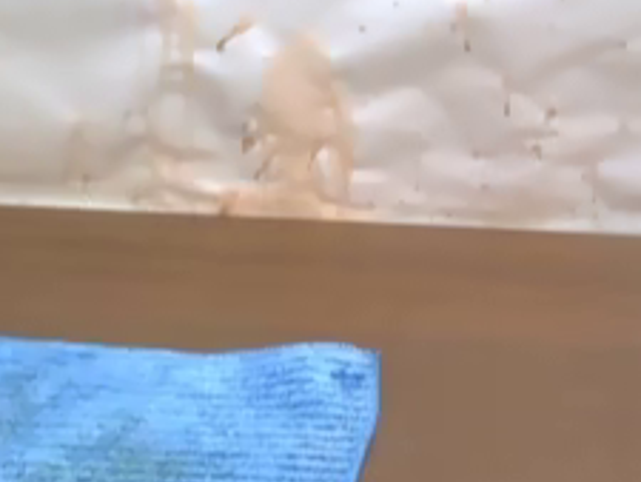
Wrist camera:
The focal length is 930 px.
(1) does the surface at column 81, row 326 sit closer to the lens than the surface at column 562, row 238 does
Reply YES or NO.
Solution: YES.
(2) Which is more close to camera, the surface at column 277, row 218 or the surface at column 303, row 457?
Solution: The surface at column 303, row 457.
(3) Q: distance between the surface at column 562, row 238 and the surface at column 81, row 326 (cm)?
Solution: About 30.5 centimeters.
(4) What distance separates the surface at column 115, row 41 from the camera (cm)?
Solution: About 62.8 centimeters.
(5) Tell me if the surface at column 29, row 414 is beyond 60 centimeters from the camera. Reply YES or NO.
Solution: NO.
